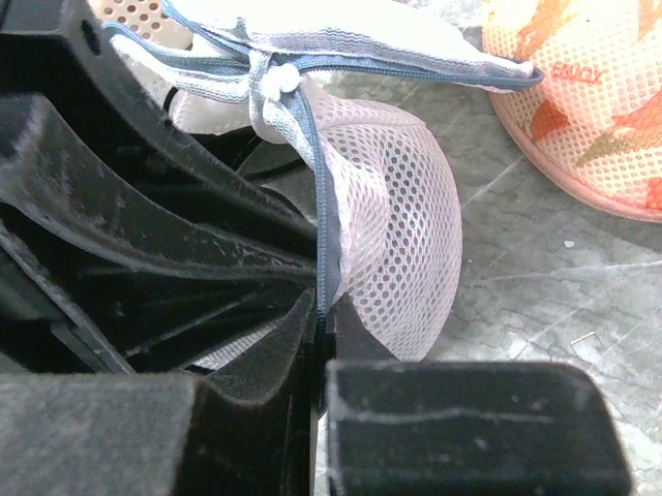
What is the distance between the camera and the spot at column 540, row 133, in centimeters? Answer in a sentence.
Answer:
Along the camera's viewing axis, the spot at column 540, row 133 is 21.0 cm out.
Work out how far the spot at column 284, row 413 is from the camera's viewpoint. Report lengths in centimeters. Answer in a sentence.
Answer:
The camera is separated from the spot at column 284, row 413 by 5.5 cm.
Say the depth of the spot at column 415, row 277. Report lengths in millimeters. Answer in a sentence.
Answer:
The distance from the camera to the spot at column 415, row 277 is 167 mm.
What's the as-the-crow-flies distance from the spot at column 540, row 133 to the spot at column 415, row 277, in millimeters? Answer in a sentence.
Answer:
distance from the spot at column 540, row 133 to the spot at column 415, row 277 is roughly 104 mm
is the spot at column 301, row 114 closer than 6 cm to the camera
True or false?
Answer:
False
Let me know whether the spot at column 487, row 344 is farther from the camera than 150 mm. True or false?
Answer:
True
